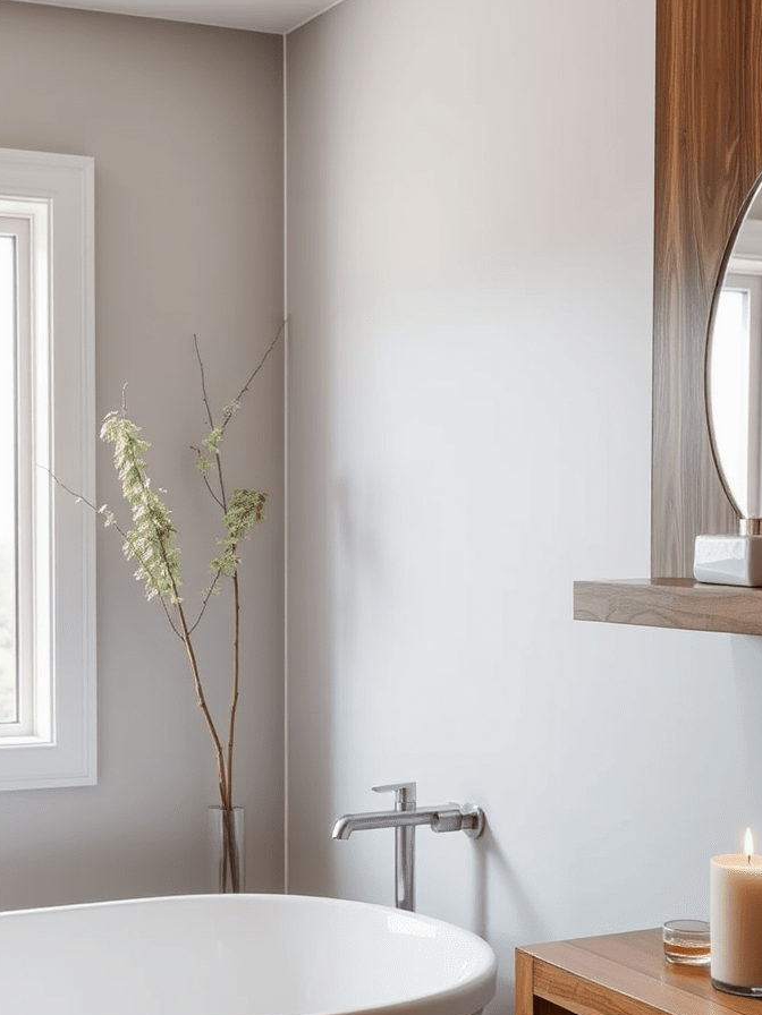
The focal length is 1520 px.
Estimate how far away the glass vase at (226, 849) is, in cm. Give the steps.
Edge pixels: (222, 806), (222, 893)
Physical size ≈ 19.4 cm
Apparent size = 893 − 806 = 87 px
Depth = focal length × physical size / apparent size = 1520 × 19.4 / 87 = 338.9 cm
